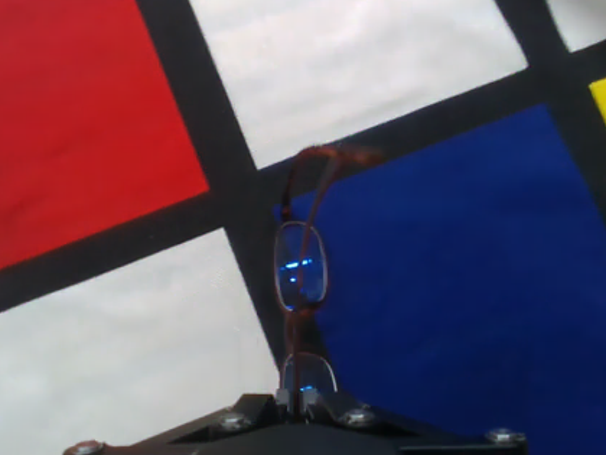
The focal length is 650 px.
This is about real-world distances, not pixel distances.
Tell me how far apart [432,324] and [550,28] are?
178 mm

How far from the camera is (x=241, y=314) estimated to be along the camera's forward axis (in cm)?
32.2

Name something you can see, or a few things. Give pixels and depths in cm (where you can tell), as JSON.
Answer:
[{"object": "leg", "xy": [334, 156], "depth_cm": 33.9}, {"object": "glasses", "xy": [303, 278]}]

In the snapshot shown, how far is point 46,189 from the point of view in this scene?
1.082 feet

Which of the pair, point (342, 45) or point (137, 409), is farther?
point (342, 45)

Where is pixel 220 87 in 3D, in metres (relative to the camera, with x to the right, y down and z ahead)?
(-0.044, -0.074, 0.345)

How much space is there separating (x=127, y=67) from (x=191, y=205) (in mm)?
83

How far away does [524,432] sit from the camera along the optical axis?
316 mm

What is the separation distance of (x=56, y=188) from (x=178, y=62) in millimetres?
91

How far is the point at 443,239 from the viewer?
1.096ft

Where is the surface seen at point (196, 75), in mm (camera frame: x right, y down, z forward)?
(-56, -80, 346)

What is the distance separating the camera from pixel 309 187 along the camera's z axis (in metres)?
0.336

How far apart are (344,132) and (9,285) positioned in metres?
0.184

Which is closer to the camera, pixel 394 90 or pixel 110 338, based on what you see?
pixel 110 338

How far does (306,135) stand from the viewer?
0.342 metres

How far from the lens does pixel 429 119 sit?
34.7 centimetres

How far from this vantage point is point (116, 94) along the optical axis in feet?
1.121
